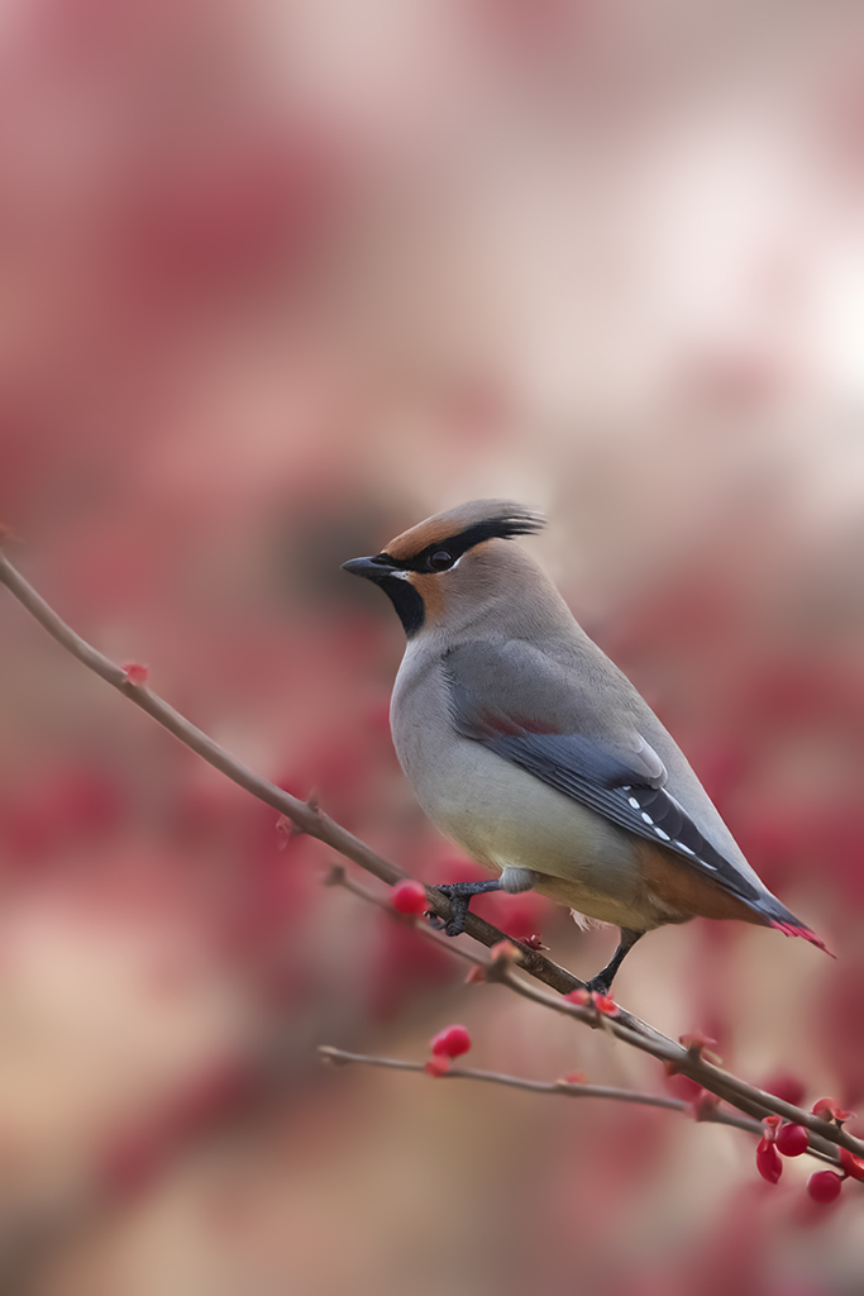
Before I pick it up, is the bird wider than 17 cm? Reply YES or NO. NO
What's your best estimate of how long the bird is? 16.3 cm
